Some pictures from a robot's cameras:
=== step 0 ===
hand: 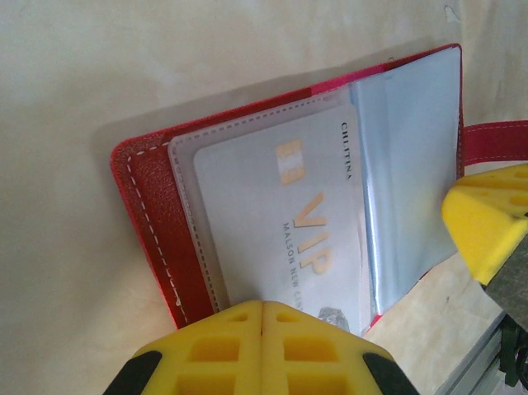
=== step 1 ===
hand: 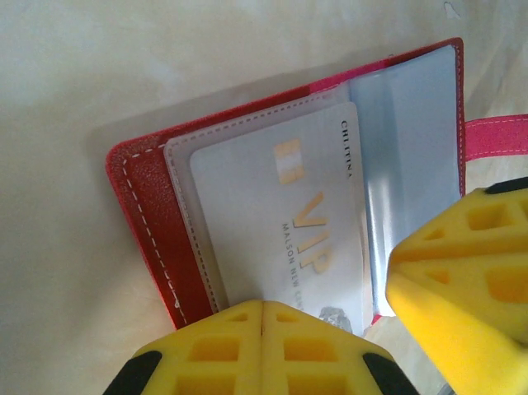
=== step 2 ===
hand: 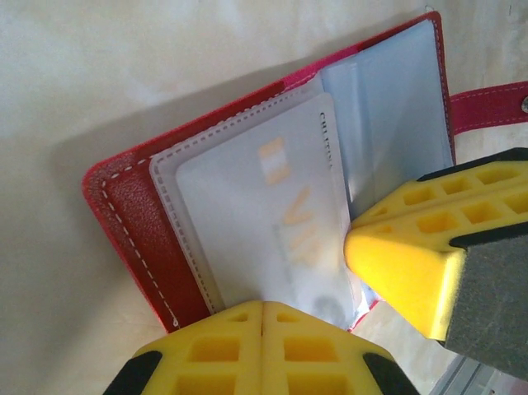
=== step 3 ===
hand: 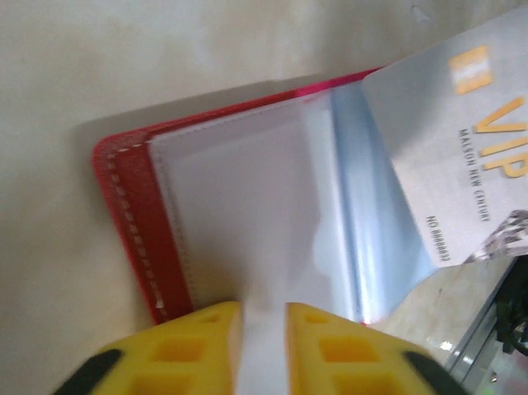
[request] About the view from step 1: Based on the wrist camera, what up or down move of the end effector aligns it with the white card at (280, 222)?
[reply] Up by 2.7 cm.
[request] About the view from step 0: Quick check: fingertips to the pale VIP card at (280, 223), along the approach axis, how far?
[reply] 1.0 cm.
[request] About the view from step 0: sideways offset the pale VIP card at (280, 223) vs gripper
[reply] Right by 0.5 cm.
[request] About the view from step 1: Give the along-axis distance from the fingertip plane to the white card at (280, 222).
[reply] 0.9 cm.
